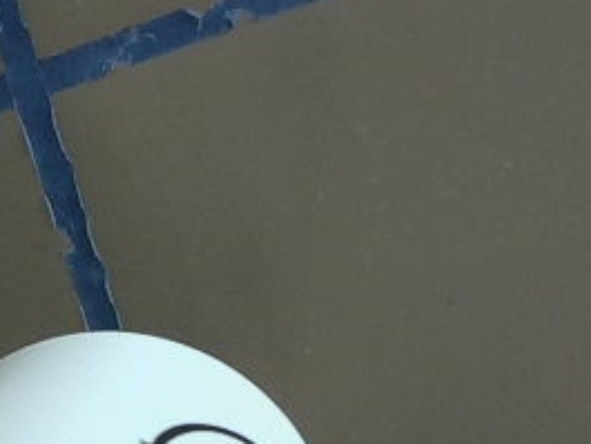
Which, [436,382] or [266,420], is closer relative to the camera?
[266,420]

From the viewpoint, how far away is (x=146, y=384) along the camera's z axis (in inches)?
6.44

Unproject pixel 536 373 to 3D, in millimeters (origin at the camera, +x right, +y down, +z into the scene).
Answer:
(61, 38, 266)

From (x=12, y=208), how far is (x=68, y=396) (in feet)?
0.451

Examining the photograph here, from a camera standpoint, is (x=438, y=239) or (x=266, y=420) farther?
(x=438, y=239)

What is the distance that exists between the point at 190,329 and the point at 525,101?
104 mm

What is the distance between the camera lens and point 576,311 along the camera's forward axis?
0.867 feet

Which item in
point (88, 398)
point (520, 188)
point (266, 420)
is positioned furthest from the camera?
point (520, 188)

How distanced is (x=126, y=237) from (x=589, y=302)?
0.120 m

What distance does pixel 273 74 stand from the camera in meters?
0.270

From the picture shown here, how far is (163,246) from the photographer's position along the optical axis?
10.80 inches

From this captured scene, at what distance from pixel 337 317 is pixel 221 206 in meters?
0.042

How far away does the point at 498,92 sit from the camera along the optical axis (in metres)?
0.264

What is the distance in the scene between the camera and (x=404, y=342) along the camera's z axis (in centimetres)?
26.9

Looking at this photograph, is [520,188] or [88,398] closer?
[88,398]

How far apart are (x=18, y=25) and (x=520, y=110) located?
0.134m

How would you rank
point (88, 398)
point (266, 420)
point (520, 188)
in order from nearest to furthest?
point (88, 398)
point (266, 420)
point (520, 188)

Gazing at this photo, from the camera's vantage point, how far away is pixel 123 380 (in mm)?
162

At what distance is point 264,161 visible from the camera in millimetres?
271

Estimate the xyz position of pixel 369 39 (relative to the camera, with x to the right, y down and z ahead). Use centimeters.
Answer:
(1.9, -4.7, 26.7)

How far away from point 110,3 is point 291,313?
3.76 inches

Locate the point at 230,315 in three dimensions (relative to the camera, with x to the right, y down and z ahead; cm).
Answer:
(-1.7, 2.5, 27.3)

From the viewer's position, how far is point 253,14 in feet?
0.885
